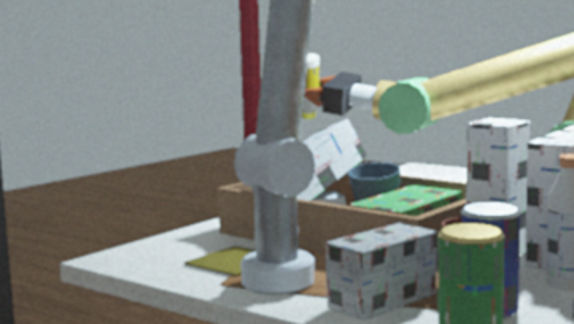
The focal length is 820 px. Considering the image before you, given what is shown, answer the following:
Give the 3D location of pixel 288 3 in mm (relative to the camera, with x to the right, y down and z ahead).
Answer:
(3, -193, 993)

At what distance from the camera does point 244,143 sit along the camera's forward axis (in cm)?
104.3

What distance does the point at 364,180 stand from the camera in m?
1.287

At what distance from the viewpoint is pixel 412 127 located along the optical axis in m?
1.558

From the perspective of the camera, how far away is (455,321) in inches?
31.95

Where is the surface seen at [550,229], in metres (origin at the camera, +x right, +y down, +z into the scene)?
(0.330, 0.084, 1.005)

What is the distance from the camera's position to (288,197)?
1019mm

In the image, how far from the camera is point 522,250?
1151 mm

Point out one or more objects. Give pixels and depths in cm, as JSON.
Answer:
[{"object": "tile", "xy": [223, 261], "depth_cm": 115.5}, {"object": "can", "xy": [471, 289], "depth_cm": 79.9}, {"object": "bottle", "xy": [570, 227], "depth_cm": 98.5}]

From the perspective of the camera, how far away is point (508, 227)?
88.9 centimetres

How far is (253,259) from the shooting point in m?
1.048
